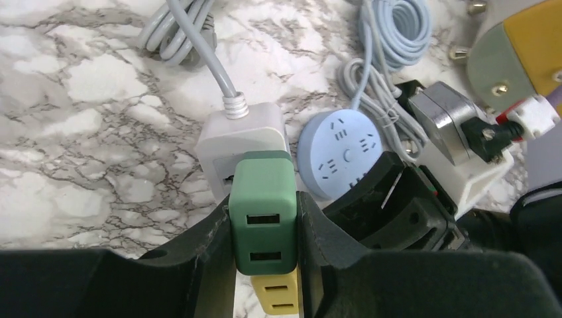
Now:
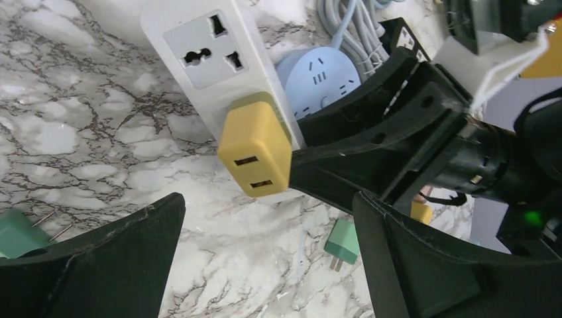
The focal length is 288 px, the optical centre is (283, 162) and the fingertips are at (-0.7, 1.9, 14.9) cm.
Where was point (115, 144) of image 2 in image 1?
[179, 194]
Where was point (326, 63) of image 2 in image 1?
[346, 122]
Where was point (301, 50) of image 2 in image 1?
[325, 112]
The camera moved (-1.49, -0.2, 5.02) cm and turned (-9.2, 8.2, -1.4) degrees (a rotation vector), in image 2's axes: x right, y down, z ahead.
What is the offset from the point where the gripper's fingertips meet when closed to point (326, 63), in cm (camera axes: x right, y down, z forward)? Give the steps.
Same point in image 1: (346, 122)
Lens distortion: small
Without the rotation = (346, 122) rotated by (9.2, -8.2, 1.4) degrees = (307, 76)
Parallax in x = 307 − 326 = -19 px
Pixels from centre = 307 − 283 = 24 px
Depth = (focal length × move right − pixels from centre × move ahead) ÷ parallax = (288 × (-1.49) − 24 × 5.02) ÷ (-19) = (-429.12 − 120.48) ÷ (-19) = -549.6 ÷ (-19) = 28.9 cm
Right of the camera = (x − centre x) × depth ÷ focal length = (326 − 283) × 28.9 ÷ 288 = 4.3 cm
Down from the camera = (y − centre y) × depth ÷ focal length = (63 − 162) × 28.9 ÷ 288 = -9.9 cm
From the fingertips = (right, down, depth) − fingertips = (4.3, -9.9, 28.9) − (-0.7, 1.9, 14.9) = (5.0, -11.8, 14.0) cm
Between the fingers? no
